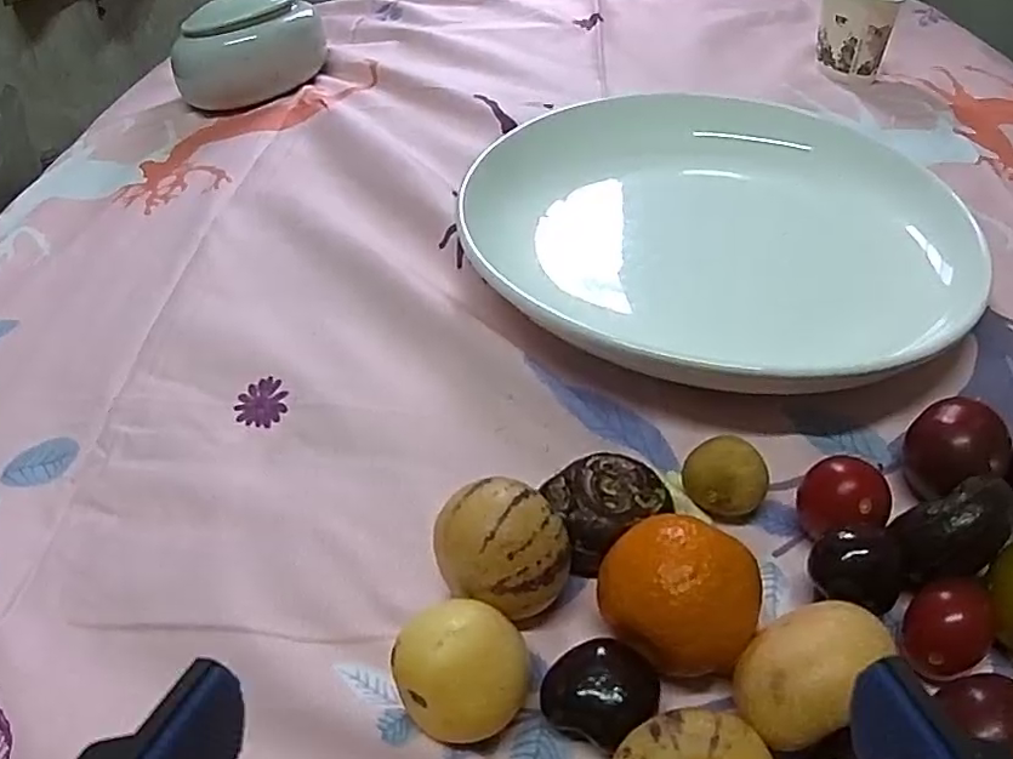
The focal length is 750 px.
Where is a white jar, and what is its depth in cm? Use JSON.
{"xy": [244, 49], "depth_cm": 50.5}
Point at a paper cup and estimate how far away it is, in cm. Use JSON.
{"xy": [858, 11], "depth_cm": 47.1}
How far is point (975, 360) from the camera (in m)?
0.294
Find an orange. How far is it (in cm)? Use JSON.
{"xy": [676, 580], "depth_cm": 19.2}
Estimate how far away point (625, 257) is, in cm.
34.4
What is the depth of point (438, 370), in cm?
30.5
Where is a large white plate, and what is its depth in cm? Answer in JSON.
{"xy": [703, 240], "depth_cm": 35.5}
